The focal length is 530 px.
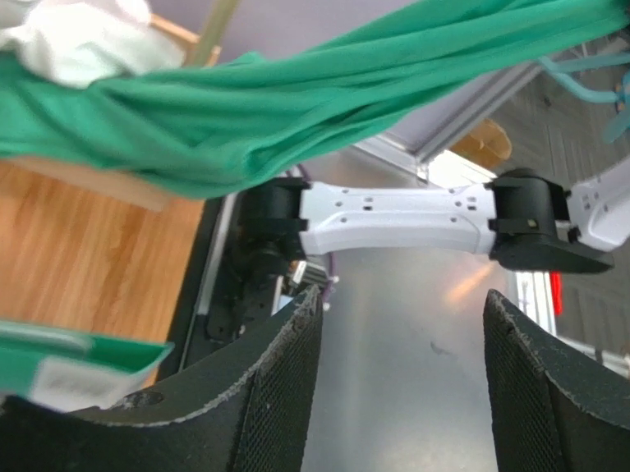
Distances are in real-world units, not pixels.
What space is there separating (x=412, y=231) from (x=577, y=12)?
0.307 meters

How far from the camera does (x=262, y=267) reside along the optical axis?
58.0 cm

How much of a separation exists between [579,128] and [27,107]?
312.0 cm

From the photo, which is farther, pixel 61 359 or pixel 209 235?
pixel 209 235

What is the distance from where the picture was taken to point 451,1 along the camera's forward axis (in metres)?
0.268

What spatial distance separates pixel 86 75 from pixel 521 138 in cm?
246.2

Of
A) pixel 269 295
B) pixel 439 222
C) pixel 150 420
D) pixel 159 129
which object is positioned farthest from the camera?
pixel 269 295

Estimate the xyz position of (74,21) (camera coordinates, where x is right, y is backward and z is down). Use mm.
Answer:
(-209, -508, -189)

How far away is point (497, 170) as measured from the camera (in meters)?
2.329

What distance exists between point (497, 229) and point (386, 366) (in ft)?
0.894

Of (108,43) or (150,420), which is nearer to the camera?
(150,420)

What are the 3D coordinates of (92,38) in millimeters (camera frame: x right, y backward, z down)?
(-199, -523, -180)

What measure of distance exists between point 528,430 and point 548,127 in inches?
120.16

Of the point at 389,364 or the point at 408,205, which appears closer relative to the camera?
the point at 408,205

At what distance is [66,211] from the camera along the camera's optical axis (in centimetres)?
60.1

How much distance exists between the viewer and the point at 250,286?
25.20 inches

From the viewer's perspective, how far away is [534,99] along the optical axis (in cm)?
285.0

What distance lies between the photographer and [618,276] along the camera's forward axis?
97.18 inches

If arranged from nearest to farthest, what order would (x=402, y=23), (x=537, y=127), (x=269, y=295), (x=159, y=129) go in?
1. (x=402, y=23)
2. (x=159, y=129)
3. (x=269, y=295)
4. (x=537, y=127)

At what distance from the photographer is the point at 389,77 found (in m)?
0.301

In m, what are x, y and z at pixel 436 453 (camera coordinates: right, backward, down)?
(0.156, -0.668, 0.280)

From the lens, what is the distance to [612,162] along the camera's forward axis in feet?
9.907

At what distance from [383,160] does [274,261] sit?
0.370 m
